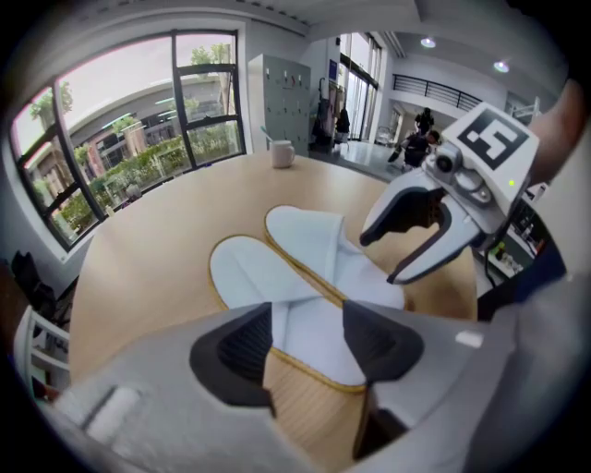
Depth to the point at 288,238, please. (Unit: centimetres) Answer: 22.0 cm
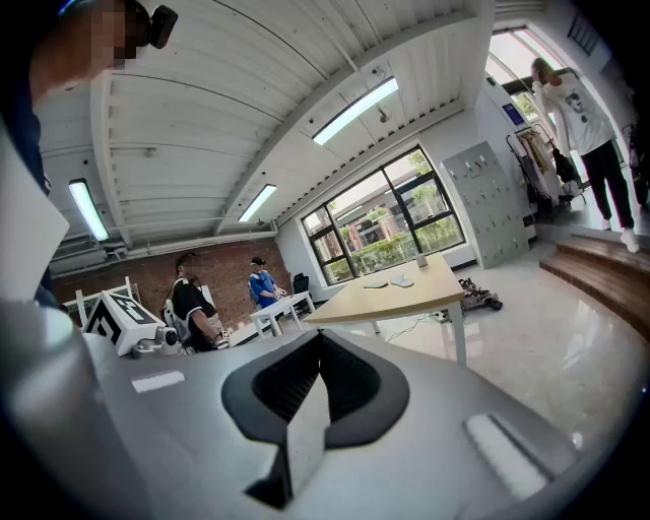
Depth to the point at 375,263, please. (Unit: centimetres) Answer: 346.5 cm
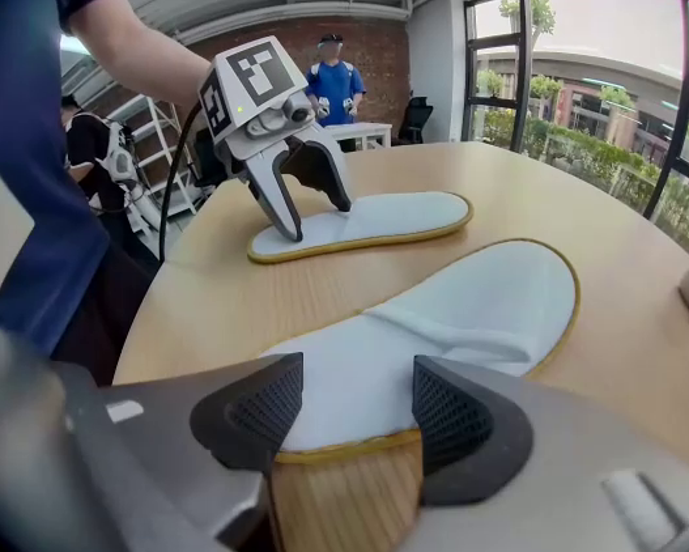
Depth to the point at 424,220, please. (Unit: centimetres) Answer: 19.2 cm
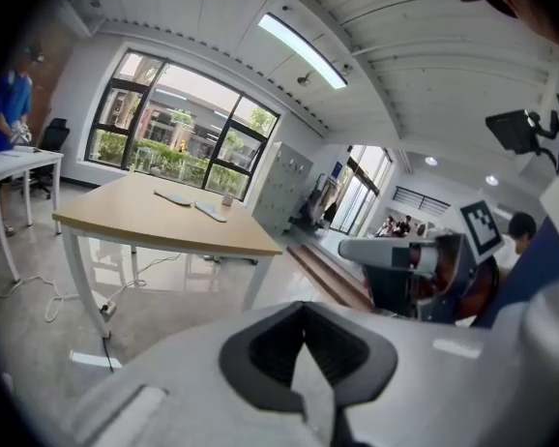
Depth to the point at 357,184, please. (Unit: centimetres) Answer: 470.5 cm
